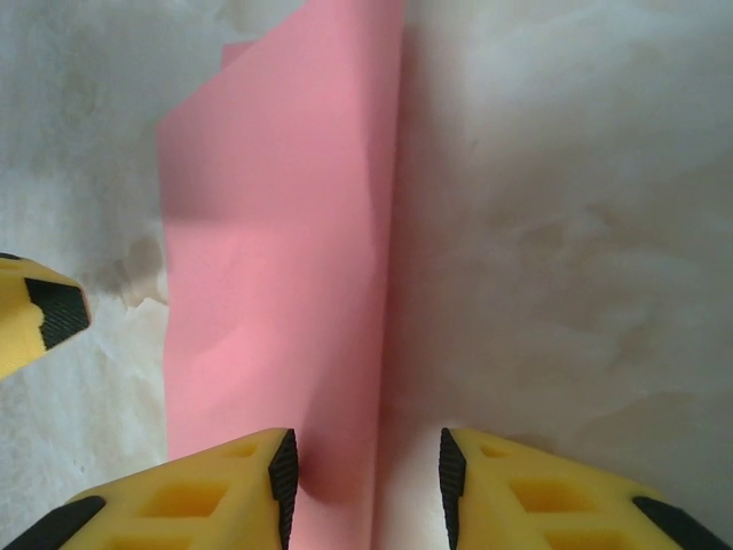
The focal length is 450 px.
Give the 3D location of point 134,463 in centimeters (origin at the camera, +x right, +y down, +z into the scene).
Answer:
(-10.1, 8.0, 19.5)

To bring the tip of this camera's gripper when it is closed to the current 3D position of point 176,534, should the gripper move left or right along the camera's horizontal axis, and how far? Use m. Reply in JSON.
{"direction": "left", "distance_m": 0.025}

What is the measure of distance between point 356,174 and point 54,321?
10.9 centimetres

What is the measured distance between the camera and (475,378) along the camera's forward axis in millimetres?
94

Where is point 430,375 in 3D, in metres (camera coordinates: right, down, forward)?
(0.014, 0.021, 0.100)

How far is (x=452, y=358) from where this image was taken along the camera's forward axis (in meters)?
0.097

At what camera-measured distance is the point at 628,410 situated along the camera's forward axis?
7.7 centimetres

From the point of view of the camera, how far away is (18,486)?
30.4 cm

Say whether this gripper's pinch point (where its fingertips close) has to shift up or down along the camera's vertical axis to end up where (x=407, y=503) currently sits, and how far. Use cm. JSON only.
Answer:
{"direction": "down", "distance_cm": 1.8}

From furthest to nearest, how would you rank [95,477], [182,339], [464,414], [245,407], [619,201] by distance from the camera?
[95,477]
[182,339]
[245,407]
[464,414]
[619,201]

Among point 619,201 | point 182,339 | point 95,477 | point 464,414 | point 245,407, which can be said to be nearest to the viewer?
point 619,201

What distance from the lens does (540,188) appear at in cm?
8.3

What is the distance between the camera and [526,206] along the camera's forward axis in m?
0.085

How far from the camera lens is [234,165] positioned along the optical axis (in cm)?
13.5

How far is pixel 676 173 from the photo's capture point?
0.070 metres

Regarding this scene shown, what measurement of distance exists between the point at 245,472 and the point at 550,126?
79mm

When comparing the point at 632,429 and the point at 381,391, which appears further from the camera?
the point at 381,391

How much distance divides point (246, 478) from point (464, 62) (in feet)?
0.281

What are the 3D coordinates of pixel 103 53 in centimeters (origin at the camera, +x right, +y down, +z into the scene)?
(-10.6, -9.1, 18.0)

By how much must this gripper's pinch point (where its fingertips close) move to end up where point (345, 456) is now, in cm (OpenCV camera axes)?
(-0.6, 1.0, 2.2)

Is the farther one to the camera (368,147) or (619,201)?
(368,147)

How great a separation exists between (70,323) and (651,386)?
0.158 metres

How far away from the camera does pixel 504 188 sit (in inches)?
3.41

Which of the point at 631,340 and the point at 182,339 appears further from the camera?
the point at 182,339

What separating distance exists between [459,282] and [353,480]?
0.193 ft

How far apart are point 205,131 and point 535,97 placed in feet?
0.338

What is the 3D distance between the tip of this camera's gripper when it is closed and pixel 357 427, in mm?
19
